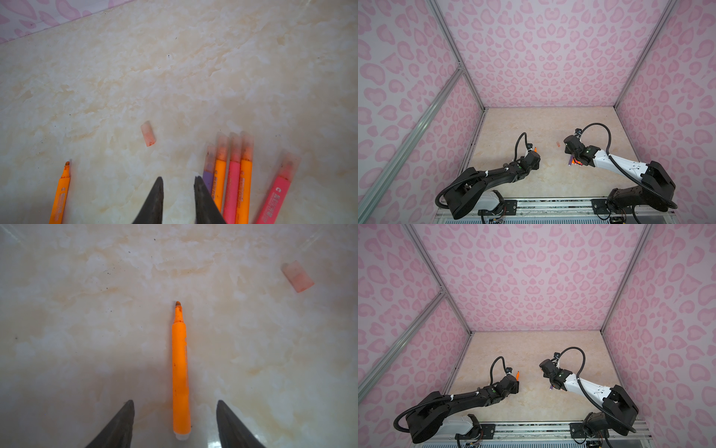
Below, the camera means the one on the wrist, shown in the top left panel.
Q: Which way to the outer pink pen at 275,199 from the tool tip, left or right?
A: Right.
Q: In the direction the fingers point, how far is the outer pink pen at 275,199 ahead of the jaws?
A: 3.4 centimeters.
